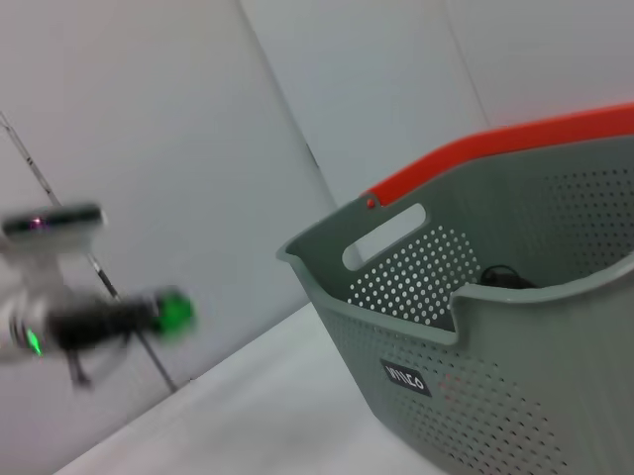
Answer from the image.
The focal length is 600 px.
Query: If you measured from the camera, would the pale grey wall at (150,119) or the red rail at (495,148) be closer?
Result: red rail
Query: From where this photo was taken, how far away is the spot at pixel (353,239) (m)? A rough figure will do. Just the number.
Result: 0.61
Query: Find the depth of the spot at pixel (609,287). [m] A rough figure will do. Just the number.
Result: 0.26
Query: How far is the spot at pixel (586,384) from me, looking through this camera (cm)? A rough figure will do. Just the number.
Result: 29
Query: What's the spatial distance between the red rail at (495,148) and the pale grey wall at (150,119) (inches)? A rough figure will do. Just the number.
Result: 20
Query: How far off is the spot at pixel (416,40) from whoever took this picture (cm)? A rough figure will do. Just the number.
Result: 66
